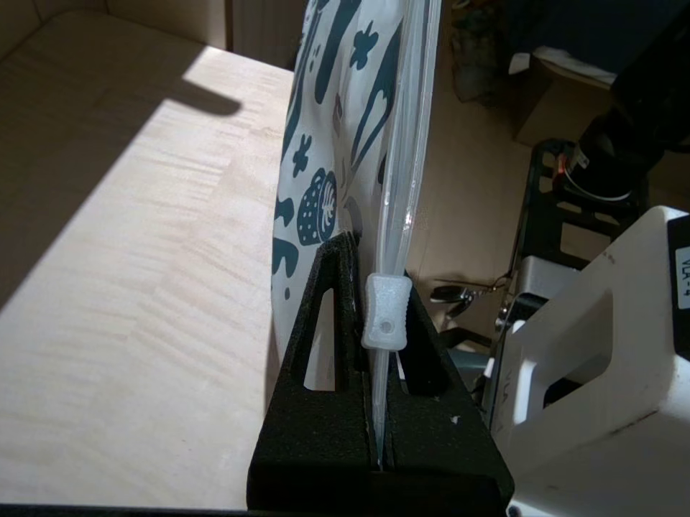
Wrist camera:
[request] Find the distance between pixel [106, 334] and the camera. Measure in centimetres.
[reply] Roughly 27.7 centimetres.
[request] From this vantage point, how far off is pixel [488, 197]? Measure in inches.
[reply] That's 57.9 inches.
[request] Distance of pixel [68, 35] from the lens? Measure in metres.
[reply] Pixel [68, 35] sits about 0.414 metres away.
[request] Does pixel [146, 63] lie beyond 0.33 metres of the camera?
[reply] yes
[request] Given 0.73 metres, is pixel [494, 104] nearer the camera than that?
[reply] no
